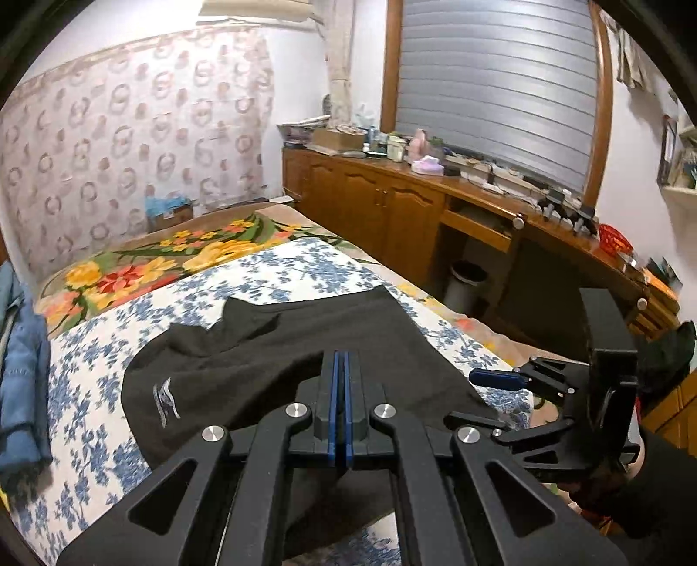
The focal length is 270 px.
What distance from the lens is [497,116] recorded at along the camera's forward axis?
1.04m

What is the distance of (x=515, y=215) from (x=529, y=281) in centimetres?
42.2

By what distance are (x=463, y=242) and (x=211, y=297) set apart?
4.357 ft

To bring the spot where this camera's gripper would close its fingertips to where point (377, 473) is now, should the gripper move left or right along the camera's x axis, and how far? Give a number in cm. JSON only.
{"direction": "right", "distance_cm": 2.8}

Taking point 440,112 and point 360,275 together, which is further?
point 440,112

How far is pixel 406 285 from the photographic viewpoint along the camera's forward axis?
2.664ft

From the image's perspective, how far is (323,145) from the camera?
160.2 centimetres

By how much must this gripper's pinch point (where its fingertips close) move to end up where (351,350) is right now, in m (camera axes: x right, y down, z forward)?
(0.011, 0.026, 0.145)

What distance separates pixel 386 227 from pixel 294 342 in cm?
124.4

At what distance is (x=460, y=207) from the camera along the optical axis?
1.13m

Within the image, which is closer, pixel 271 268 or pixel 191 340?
pixel 191 340

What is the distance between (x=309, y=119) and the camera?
1.87 metres

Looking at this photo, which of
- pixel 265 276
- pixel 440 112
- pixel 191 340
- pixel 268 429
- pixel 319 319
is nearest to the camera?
pixel 268 429

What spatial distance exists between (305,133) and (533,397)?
2.00 metres

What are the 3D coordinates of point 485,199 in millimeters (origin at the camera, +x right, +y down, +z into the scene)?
(633, -406, 1006)

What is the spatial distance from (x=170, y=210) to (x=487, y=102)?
2018 mm

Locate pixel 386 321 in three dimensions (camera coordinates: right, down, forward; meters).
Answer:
(0.052, 0.034, 0.311)

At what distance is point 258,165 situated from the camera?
1821 mm

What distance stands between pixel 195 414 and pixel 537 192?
4.904ft

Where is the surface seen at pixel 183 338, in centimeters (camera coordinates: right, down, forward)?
(-17.7, 5.2, 26.0)

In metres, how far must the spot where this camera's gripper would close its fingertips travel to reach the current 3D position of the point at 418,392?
0.14

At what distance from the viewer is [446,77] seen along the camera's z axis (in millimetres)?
1135

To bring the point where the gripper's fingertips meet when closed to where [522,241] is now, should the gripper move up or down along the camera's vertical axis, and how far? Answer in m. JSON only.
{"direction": "up", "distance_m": 0.167}

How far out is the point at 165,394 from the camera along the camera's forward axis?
186mm

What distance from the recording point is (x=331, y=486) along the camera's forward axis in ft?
0.53

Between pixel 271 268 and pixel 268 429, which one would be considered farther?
pixel 271 268

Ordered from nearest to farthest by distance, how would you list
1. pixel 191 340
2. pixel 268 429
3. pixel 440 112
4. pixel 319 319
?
pixel 268 429 → pixel 191 340 → pixel 319 319 → pixel 440 112
